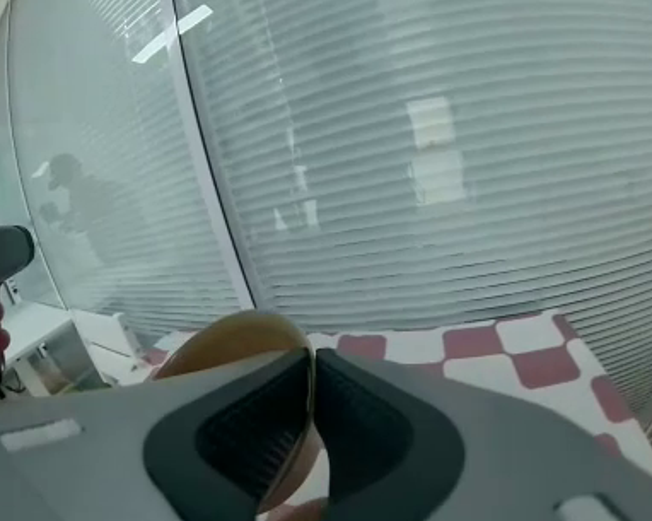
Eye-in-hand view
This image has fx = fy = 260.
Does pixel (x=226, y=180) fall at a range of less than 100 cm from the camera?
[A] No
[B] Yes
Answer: B
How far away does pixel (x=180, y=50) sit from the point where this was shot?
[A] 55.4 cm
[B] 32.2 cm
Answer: B
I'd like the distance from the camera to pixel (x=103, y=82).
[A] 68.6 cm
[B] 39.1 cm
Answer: B
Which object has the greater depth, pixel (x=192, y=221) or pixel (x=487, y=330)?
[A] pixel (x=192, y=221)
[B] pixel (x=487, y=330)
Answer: A
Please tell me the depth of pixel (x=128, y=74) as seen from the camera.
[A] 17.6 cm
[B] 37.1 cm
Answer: B
